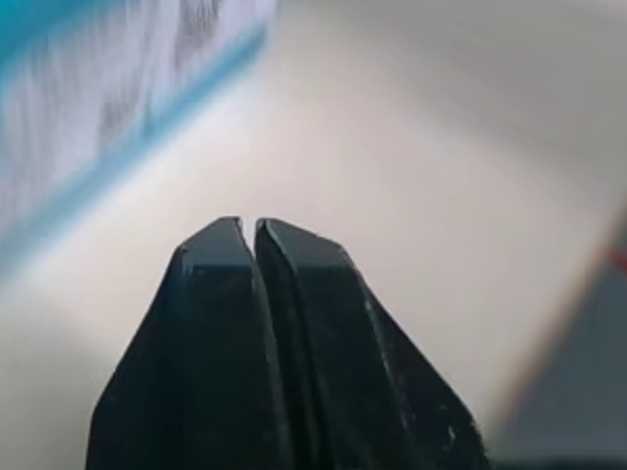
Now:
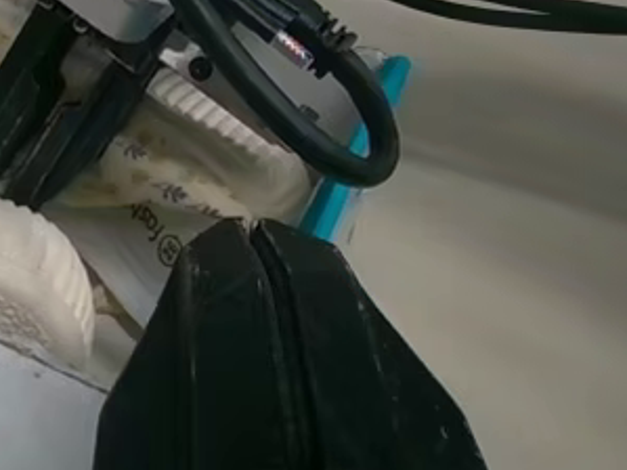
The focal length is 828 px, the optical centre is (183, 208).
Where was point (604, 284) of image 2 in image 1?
[528, 95]
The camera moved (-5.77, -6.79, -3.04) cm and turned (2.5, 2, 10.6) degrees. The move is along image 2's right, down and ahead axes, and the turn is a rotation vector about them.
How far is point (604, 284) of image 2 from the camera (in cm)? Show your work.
Match in image 1: (528, 95)
Lens distortion: small
Corrected for the turn = (528, 95) rotated by (-2.5, -2, -10.6) degrees = (470, 75)
Shift in y = 75 − 284 = -209 px
Pixels from centre = 75 − 208 = -133 px
Depth = (focal length × move down − pixels from centre × move ahead) / shift = (828 × (-6.79) − (-133) × (-3.04)) / (-209) = (-5622.12 − 404.32) / (-209) = -6026.44 / (-209) = 28.8 cm
